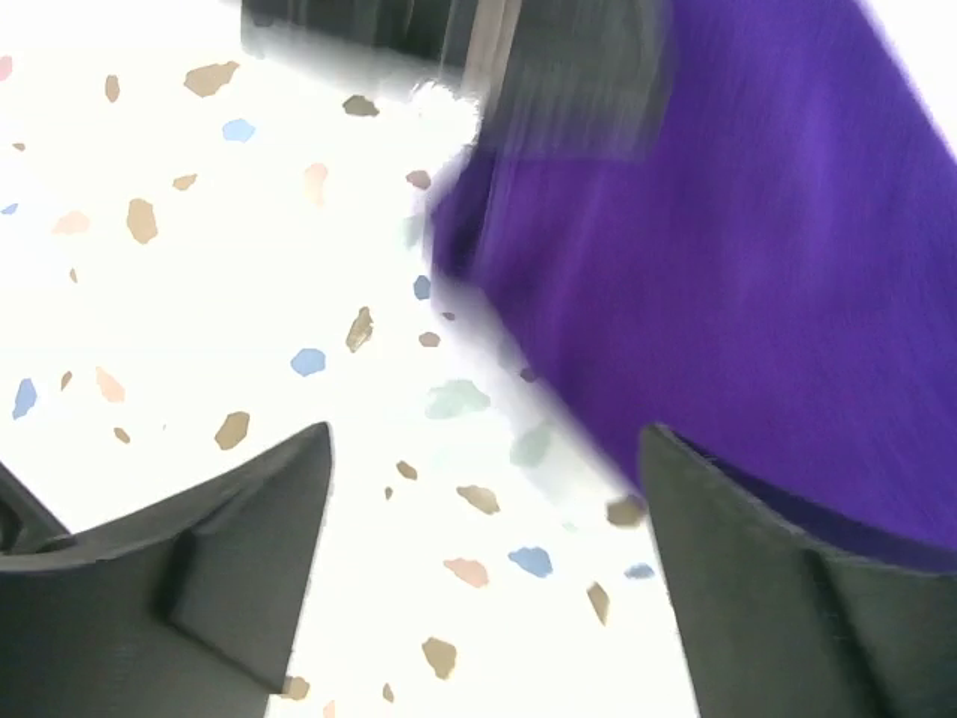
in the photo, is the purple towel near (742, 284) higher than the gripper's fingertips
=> yes
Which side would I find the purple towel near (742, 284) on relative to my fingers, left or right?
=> right
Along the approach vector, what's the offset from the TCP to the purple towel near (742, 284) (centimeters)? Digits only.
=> 7.9
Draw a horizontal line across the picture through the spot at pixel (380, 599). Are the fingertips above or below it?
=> above
